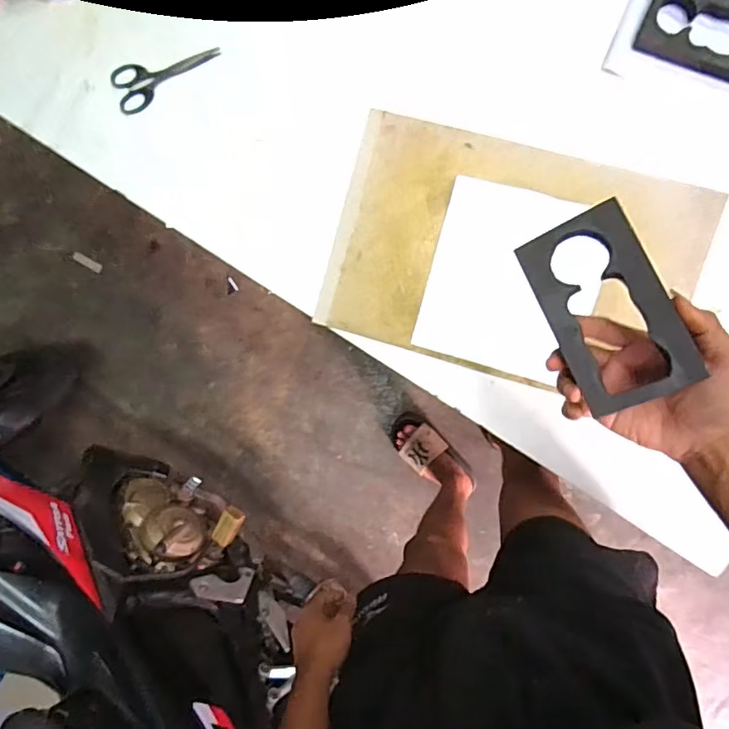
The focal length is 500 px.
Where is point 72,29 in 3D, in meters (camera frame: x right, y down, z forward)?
(-0.406, -0.466, 0.700)

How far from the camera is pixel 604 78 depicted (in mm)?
624

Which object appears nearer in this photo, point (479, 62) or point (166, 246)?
point (479, 62)

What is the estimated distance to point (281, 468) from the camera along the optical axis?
1.41 metres

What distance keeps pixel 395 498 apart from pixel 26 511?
86.5 cm

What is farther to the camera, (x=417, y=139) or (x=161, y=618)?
(x=161, y=618)

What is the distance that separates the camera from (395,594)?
69.7cm

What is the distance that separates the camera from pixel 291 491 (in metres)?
1.39

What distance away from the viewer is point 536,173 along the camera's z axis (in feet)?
2.06

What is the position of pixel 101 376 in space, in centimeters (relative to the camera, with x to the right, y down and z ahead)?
(-74.8, 3.4, 143.1)

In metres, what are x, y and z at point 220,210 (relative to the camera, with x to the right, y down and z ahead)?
(-0.197, -0.211, 0.688)

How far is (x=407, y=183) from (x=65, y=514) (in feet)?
3.04

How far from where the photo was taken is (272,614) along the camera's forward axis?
3.637 ft

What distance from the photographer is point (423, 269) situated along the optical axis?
65.9 centimetres

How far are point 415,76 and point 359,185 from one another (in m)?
0.17

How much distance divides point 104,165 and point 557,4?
63.9cm

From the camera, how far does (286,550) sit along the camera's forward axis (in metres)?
1.43

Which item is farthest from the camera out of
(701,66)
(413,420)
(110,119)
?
(413,420)

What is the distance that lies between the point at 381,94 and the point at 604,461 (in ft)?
1.85

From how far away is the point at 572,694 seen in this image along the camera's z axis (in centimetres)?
42.7

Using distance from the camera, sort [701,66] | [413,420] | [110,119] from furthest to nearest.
[413,420] → [110,119] → [701,66]

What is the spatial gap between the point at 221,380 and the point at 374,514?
568mm

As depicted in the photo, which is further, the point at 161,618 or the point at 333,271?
the point at 161,618
